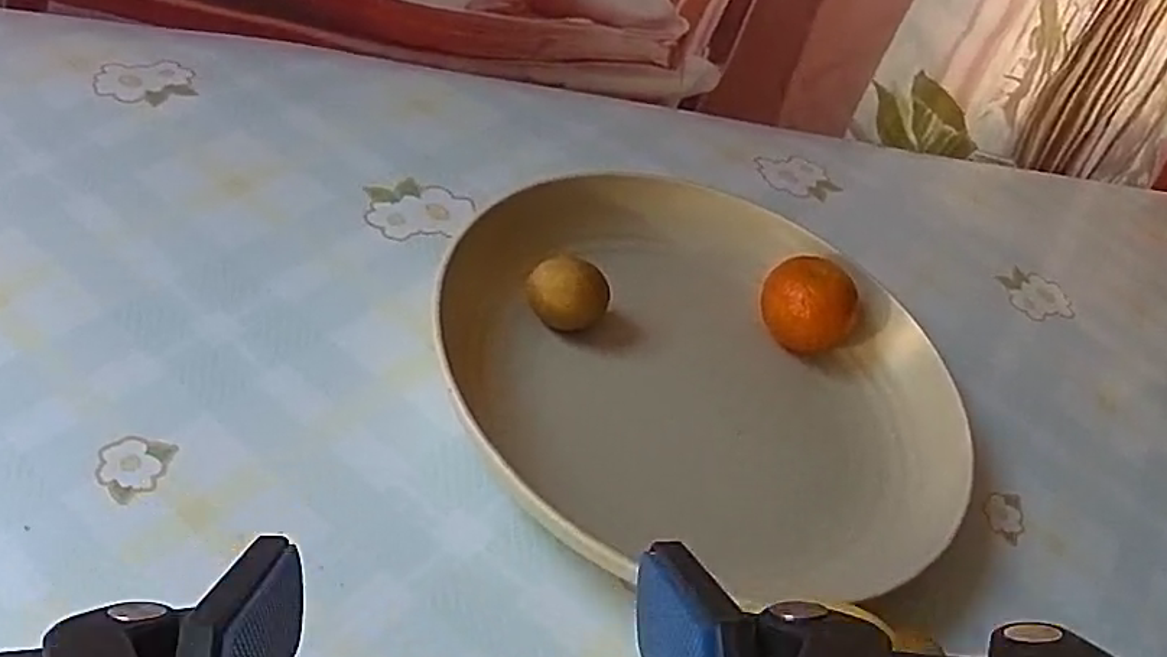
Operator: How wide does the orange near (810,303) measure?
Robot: 3.8cm
